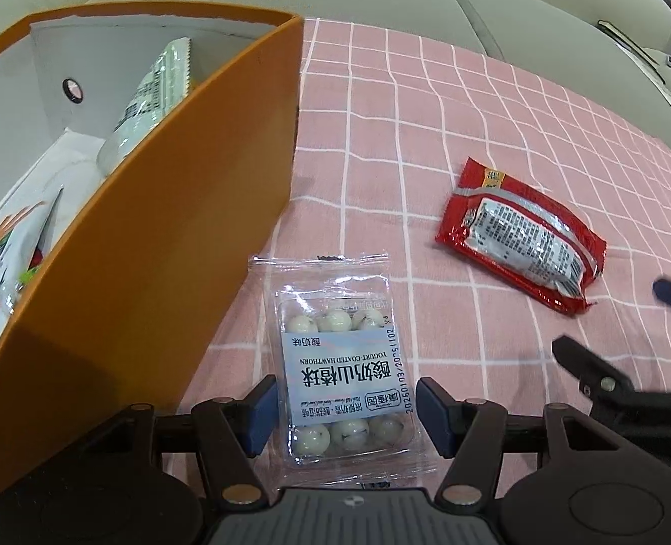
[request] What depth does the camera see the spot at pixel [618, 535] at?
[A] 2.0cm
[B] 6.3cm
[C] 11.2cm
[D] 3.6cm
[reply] D
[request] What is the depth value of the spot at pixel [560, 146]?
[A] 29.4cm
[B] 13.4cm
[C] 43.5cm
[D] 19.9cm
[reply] A
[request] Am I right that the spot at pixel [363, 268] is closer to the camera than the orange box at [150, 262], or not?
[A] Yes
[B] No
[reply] B
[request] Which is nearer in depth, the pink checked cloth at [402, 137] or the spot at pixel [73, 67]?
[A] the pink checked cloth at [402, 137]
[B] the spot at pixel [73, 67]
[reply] B
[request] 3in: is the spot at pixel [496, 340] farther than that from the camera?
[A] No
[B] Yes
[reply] B
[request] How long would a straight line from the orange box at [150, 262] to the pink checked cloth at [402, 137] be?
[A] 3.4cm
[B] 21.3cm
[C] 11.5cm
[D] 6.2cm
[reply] B
